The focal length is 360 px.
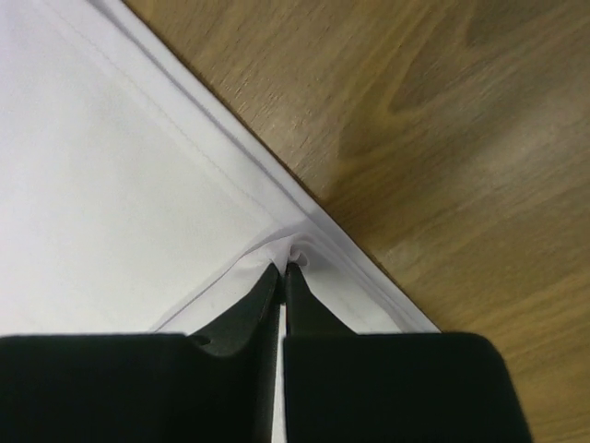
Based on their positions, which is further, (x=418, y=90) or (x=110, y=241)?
(x=110, y=241)

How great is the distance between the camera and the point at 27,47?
137mm

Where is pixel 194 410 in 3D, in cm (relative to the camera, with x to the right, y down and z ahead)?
(-1.1, 2.0, 3.8)

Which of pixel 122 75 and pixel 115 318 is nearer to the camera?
pixel 122 75

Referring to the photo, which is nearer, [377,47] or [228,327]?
[228,327]

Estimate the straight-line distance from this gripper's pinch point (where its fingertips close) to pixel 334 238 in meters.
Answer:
0.025

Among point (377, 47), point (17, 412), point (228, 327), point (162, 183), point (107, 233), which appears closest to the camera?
point (17, 412)

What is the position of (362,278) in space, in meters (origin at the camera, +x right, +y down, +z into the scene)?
(0.027, 0.023, 0.151)

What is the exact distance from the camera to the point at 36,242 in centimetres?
19.0

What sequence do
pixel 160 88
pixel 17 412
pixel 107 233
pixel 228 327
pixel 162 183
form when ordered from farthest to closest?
pixel 107 233 > pixel 162 183 > pixel 160 88 > pixel 228 327 > pixel 17 412

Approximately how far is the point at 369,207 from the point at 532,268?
0.064 metres

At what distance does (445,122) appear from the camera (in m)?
0.116

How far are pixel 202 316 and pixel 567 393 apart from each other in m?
0.172

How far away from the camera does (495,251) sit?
0.133 meters

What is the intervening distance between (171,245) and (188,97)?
7.0 centimetres

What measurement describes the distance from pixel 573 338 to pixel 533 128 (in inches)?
3.53

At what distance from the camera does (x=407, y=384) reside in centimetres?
3.1

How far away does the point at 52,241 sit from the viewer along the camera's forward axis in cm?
18.7

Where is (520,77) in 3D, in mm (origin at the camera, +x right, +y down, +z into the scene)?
(65, -43, 105)

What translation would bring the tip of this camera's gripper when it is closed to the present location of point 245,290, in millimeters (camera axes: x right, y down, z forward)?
(-19, 12, 22)

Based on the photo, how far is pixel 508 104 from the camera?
109 millimetres

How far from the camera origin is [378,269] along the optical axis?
0.148 meters

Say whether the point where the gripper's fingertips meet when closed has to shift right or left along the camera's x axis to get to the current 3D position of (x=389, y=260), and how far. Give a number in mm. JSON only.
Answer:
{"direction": "right", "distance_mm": 43}

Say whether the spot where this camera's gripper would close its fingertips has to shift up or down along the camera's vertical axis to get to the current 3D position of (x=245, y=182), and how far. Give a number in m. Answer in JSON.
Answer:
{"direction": "up", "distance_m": 0.036}

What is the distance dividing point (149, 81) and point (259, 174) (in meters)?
0.052

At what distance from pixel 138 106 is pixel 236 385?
12.3 centimetres

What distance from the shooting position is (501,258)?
5.26 inches
